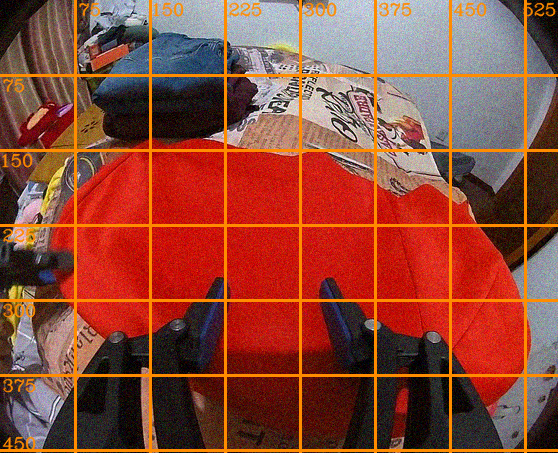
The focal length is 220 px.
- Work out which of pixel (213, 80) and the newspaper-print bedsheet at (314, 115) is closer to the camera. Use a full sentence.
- When pixel (213, 80) and the newspaper-print bedsheet at (314, 115) are compared by distance to the camera, the closer is pixel (213, 80).
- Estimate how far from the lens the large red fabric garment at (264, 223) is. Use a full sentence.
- The camera is separated from the large red fabric garment at (264, 223) by 171 millimeters.
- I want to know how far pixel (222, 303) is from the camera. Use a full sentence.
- Along the camera's viewing axis, pixel (222, 303) is 101 millimeters out.
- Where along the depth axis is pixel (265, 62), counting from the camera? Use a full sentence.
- Pixel (265, 62) has a depth from the camera of 515 millimeters.
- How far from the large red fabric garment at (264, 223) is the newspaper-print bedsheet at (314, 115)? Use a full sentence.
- The 3D distance between the newspaper-print bedsheet at (314, 115) and the large red fabric garment at (264, 223) comes to 282 millimeters.
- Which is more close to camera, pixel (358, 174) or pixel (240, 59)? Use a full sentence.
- Looking at pixel (358, 174) and pixel (240, 59), what sits nearer the lens is pixel (358, 174).
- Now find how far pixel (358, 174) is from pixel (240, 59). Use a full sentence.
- Between pixel (240, 59) and pixel (358, 174), the distance is 517 millimeters.
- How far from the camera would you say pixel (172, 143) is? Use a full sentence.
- The distance from the camera to pixel (172, 143) comes out to 327 millimeters.
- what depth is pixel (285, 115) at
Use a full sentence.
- Pixel (285, 115) is at a depth of 336 millimeters.
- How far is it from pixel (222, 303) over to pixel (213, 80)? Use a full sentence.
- distance from pixel (222, 303) to pixel (213, 80) is roughly 298 millimeters
